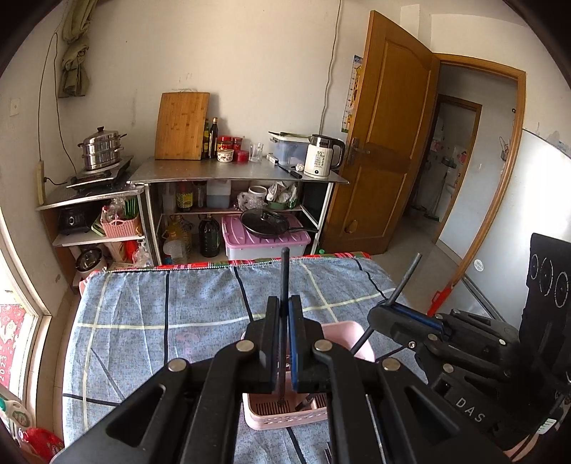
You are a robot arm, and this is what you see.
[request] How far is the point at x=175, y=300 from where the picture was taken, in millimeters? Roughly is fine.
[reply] 395 mm.
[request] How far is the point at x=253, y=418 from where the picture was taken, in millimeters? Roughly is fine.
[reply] 186 mm.
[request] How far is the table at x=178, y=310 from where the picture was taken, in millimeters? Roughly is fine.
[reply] 375 mm.
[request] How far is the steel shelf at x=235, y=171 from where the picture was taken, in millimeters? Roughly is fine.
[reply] 1100 mm.
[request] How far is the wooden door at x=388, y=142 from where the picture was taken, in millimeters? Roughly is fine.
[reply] 1277 mm.
